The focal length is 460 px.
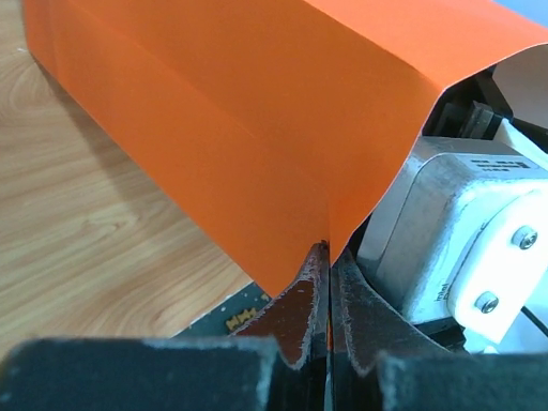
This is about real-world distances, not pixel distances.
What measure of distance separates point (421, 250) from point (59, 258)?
241 millimetres

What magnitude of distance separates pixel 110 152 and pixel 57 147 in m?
0.031

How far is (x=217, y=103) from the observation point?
15.5cm

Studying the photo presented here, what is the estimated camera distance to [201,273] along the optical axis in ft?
1.097

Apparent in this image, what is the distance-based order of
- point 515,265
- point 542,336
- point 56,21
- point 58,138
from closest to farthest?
point 515,265 < point 56,21 < point 58,138 < point 542,336

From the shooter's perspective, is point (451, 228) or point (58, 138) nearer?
point (451, 228)

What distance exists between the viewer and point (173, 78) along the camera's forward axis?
0.172 meters

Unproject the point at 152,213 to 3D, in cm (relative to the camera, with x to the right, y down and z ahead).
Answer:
(-8.0, 0.5, 32.2)

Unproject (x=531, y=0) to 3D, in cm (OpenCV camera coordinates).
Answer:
(40.9, -32.8, 68.2)

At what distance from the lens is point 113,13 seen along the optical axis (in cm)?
19.6

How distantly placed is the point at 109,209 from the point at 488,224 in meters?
0.256

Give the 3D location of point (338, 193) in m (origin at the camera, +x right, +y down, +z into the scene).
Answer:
(0.018, -0.003, 0.123)

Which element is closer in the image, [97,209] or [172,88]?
[172,88]

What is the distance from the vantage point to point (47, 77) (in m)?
0.300

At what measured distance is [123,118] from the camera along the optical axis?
0.718ft

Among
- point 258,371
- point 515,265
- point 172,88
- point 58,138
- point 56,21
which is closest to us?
point 258,371

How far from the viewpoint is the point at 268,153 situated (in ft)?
0.466

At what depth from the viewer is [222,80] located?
0.149 m

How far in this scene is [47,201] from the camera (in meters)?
0.288

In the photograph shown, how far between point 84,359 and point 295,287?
72 mm

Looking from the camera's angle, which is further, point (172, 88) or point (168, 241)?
point (168, 241)

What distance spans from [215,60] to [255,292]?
0.243 metres
